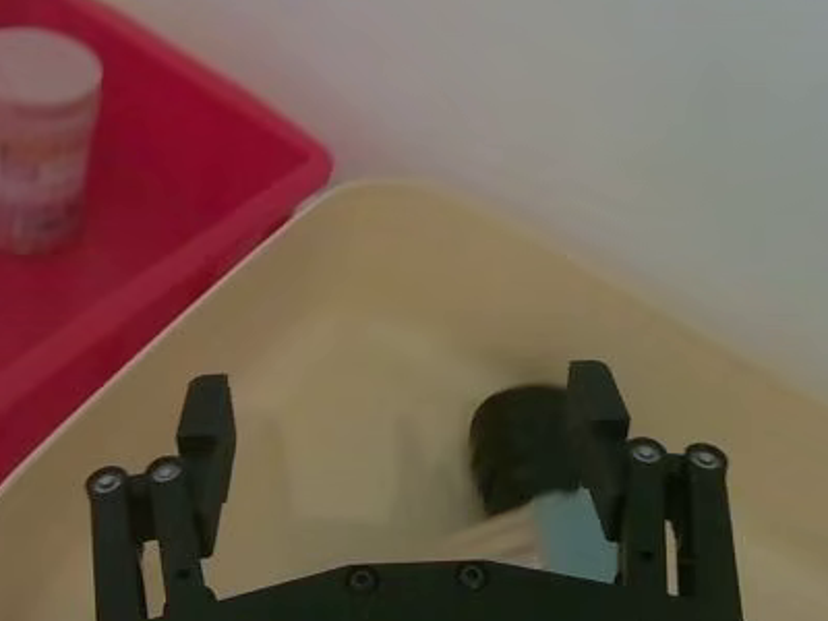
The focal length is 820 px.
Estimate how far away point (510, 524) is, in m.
0.276
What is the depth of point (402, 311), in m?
0.361
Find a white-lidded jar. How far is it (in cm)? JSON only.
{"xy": [30, 81], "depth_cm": 29.1}
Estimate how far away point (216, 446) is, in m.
0.157
